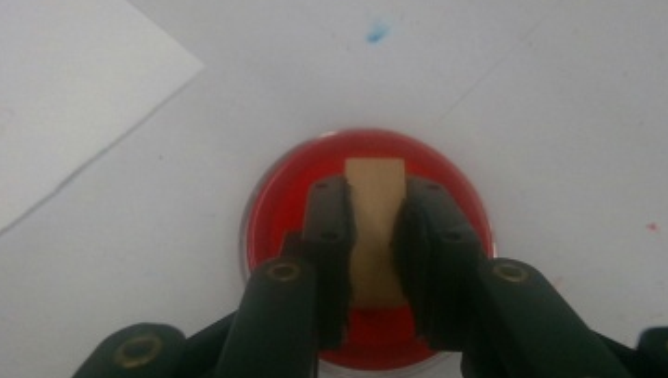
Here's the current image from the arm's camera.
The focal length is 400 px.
Point (6, 338) appears at a camera distance of 0.12 meters.
The distance between the camera and point (444, 54) comes out to 0.17 meters.
Comparing the tan wooden stamp block @ (375, 226) and point (514, 123), the more distant object is point (514, 123).
A string stretched from the tan wooden stamp block @ (375, 226) to point (398, 82) would measure 0.09 meters.
Point (203, 12) sits 0.17 meters from the camera.
The direct distance between point (6, 338) and point (203, 12) works out to 0.14 meters.
In the comparison between point (154, 260) and point (398, 82), the closer to the camera is point (154, 260).
